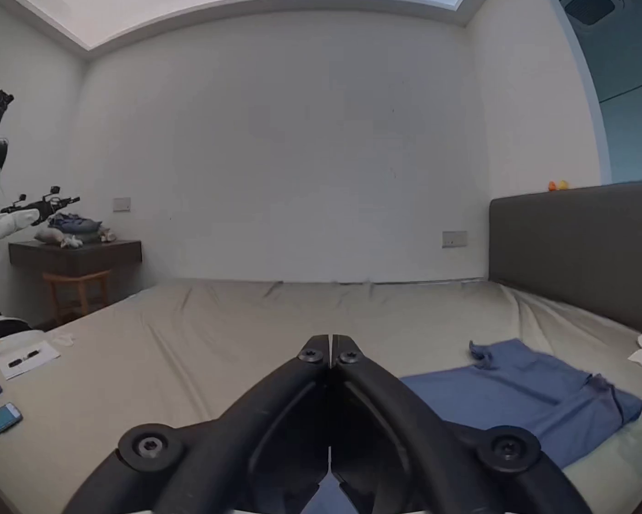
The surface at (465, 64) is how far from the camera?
about 51 inches
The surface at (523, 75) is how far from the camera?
about 35 inches
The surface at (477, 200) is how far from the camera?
about 56 inches
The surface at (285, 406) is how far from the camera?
about 3 inches
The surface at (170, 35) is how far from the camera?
about 50 inches
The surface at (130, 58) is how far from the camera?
about 51 inches
